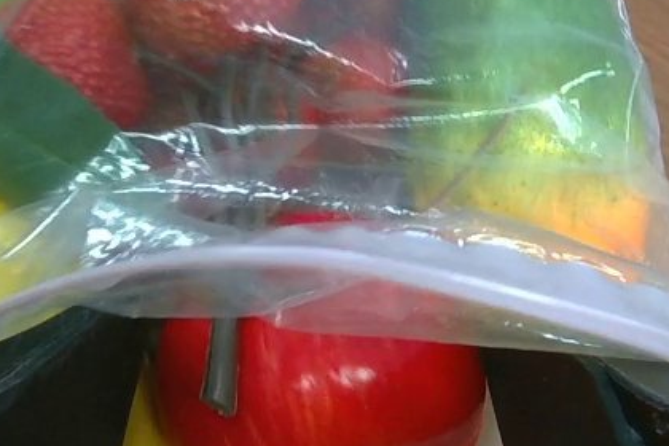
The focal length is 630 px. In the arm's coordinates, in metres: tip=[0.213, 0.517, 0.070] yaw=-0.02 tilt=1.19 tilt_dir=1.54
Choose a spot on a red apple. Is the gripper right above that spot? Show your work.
Red apple: pixel (325, 414)
Going straight down, the gripper lands at: (307, 290)
Offset right in the picture ≈ 0.003 m
Offset up in the picture ≈ -0.028 m
Picture right, in the arm's axes = (cos(yaw), sin(yaw)) = (cos(-0.02), sin(-0.02)) = (1.000, -0.020)
Picture up, in the arm's axes = (-sin(yaw), cos(yaw)) = (0.020, 1.000)
Move = offset right × picture right + offset up × picture up = 0.003 × (1.000, -0.020) + (-0.028) × (0.020, 1.000) = (0.002, -0.028) m
New position = tip + move = (0.213, 0.517) + (0.002, -0.028) = (0.215, 0.489) m
Length of the move = √(0.002² + (-0.028)²) = 0.028 m
Lined up (within 0.02 m)? 0.028 ≥ 0.02, so no
